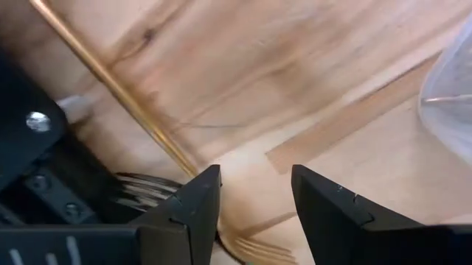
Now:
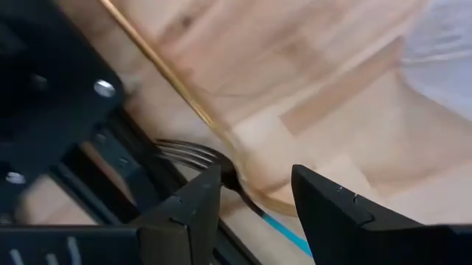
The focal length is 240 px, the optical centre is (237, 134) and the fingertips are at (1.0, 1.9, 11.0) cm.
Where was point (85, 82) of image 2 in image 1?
[17, 113]
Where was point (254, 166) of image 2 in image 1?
[235, 206]
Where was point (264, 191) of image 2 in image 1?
[247, 232]
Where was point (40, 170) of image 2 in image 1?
out of view
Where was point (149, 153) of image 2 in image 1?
[107, 195]
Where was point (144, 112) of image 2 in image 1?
[101, 141]
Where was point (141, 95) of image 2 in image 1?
[96, 120]
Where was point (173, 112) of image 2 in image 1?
[135, 143]
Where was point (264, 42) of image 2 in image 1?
[248, 64]
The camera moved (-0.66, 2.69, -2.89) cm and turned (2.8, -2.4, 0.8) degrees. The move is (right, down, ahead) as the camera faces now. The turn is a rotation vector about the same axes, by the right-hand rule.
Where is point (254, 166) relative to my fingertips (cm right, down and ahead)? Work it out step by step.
In image 1: (235, 206)
Lens distortion: small
Without the rotation = (235, 206) rotated by (-2.8, 2.4, -0.8) degrees = (246, 219)
Disparity in y = 219 - 166 = 53 px
Pixels from centre = 219 - 134 = 85 px
Depth = (focal length * move down - pixels from centre * move ahead) / disparity = (240 * 2.69 - 85 * (-2.89)) / 53 = (645.6 - (-245.65)) / 53 = 891.25 / 53 = 16.8 cm
Right of the camera = (x - centre x) * depth / focal length = (254 - 237) * 16.8 / 240 = 1.2 cm
Down from the camera = (y - centre y) * depth / focal length = (166 - 134) * 16.8 / 240 = 2.2 cm
From the fingertips = (right, down, depth) - fingertips = (1.2, 2.2, 16.8) - (1.0, 1.9, 11.0) = (0.2, 0.3, 5.8) cm
Between the fingers? no
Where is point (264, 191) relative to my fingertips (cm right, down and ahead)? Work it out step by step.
In image 1: (247, 232)
Lens distortion: small
Without the rotation = (247, 232) rotated by (-2.8, 2.4, -0.8) degrees = (259, 246)
Disparity in y = 246 - 191 = 55 px
Pixels from centre = 246 - 134 = 112 px
Depth = (focal length * move down - pixels from centre * move ahead) / disparity = (240 * 2.69 - 112 * (-2.89)) / 55 = (645.6 - (-323.68)) / 55 = 969.28 / 55 = 17.6 cm
Right of the camera = (x - centre x) * depth / focal length = (264 - 237) * 17.6 / 240 = 2.0 cm
Down from the camera = (y - centre y) * depth / focal length = (191 - 134) * 17.6 / 240 = 4.2 cm
From the fingertips = (right, down, depth) - fingertips = (2.0, 4.2, 17.6) - (1.0, 1.9, 11.0) = (1.0, 2.3, 6.6) cm
Between the fingers? no
